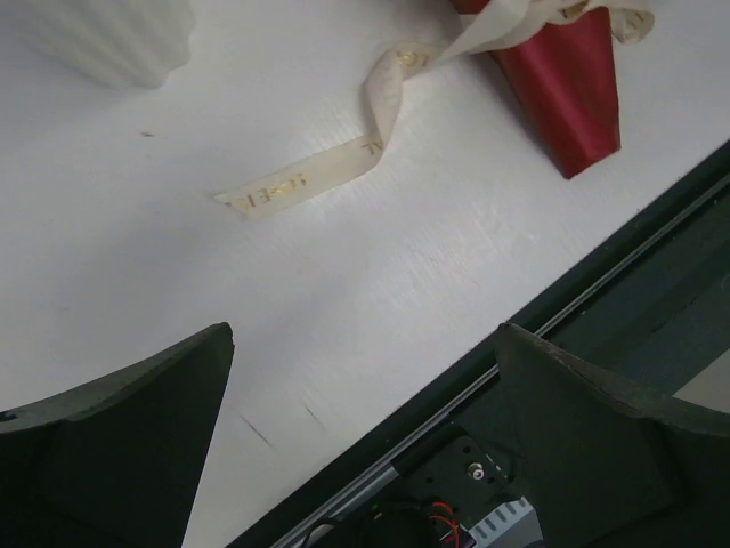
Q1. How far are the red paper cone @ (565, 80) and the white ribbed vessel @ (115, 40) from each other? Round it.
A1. Approx. 0.27 metres

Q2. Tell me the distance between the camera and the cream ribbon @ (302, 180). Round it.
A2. Approx. 0.31 metres

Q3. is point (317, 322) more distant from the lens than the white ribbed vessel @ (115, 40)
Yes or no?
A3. Yes

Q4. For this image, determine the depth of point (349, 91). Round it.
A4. Approx. 0.31 metres

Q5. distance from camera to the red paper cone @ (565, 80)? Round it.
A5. Approx. 0.30 metres

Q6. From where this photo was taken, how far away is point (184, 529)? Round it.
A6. Approx. 0.11 metres

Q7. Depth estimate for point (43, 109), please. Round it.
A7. Approx. 0.27 metres

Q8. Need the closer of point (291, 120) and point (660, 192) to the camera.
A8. Point (291, 120)

